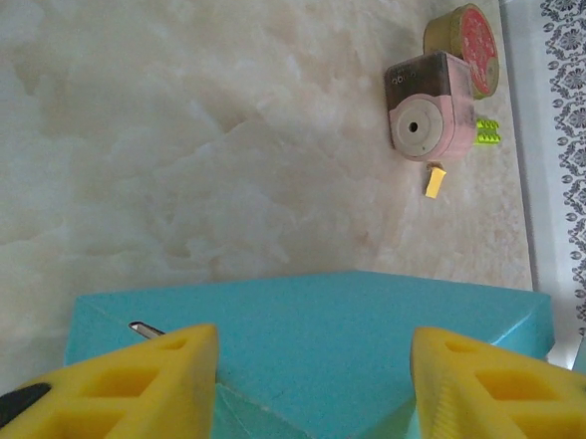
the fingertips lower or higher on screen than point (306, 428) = Higher.
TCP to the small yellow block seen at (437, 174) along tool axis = 28.8 cm.
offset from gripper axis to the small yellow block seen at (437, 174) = 11.9 cm right; 7.1 cm down.
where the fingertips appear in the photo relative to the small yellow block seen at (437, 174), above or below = Below.
